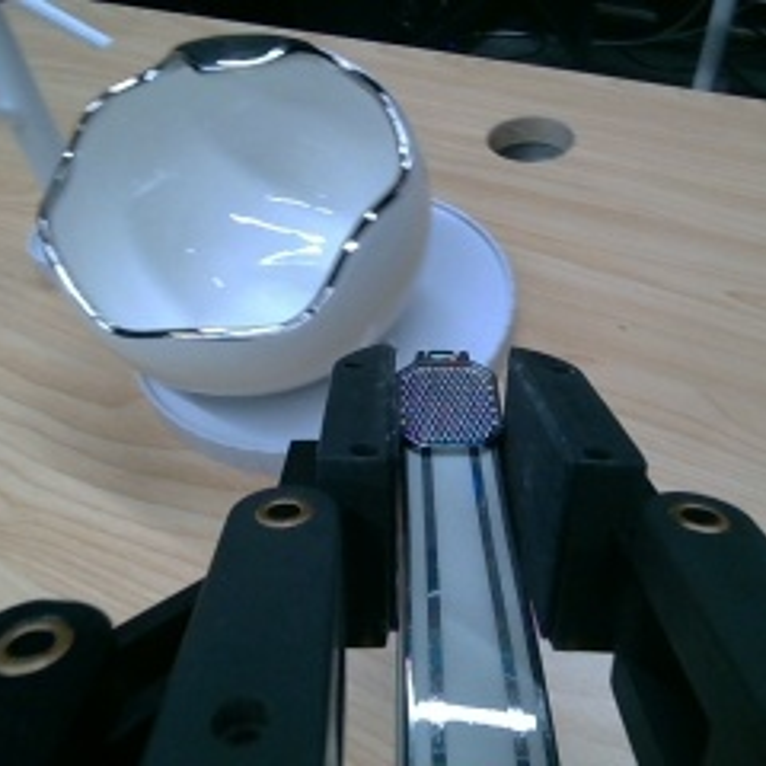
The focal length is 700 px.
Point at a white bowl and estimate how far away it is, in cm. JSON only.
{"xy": [234, 215], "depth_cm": 30.3}
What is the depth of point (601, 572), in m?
0.079
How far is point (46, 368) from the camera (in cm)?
31.4
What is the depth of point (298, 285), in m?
0.276
